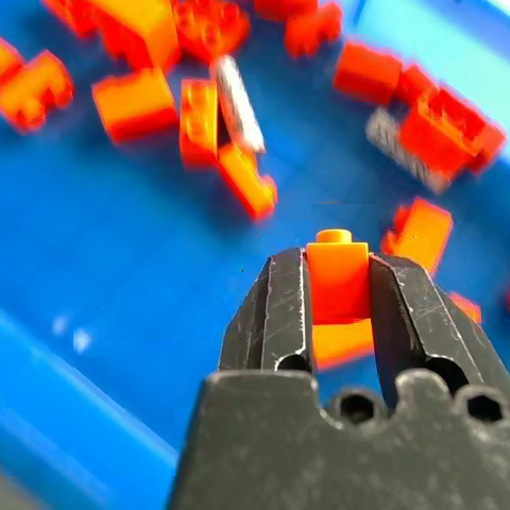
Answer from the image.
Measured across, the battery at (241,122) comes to 14 mm.
